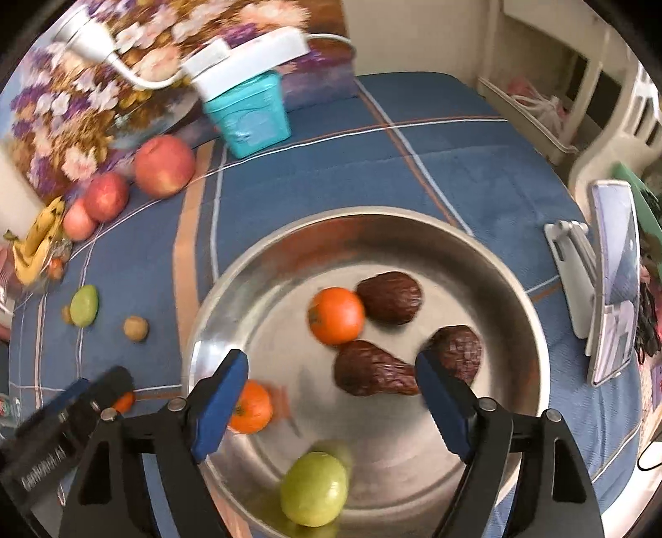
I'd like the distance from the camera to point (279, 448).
13.9 cm
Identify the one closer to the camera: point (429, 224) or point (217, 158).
point (429, 224)
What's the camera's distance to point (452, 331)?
13.2 cm
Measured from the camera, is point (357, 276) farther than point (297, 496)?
yes
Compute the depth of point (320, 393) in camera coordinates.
15.4 cm
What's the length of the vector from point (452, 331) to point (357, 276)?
7.8 cm
